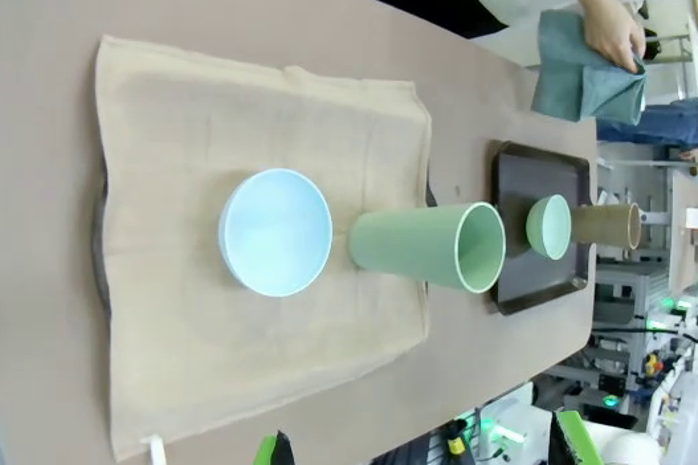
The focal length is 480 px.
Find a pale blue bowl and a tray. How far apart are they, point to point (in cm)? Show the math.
Pale blue bowl: pixel (276, 227), depth: about 44.7 cm
Tray: pixel (529, 174), depth: about 81.4 cm
Difference across the image: about 37.7 cm
Depth difference = 81.4 - 44.7 = 36.7 cm
Straight-line distance = sqrt(difference across the image^2 + depth difference^2) = sqrt(37.7^2 + 36.7^2) = 52.6 cm
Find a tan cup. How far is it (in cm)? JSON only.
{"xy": [613, 225], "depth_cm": 81.7}
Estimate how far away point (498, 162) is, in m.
0.74
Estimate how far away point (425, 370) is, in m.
0.71
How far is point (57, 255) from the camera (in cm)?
33.0
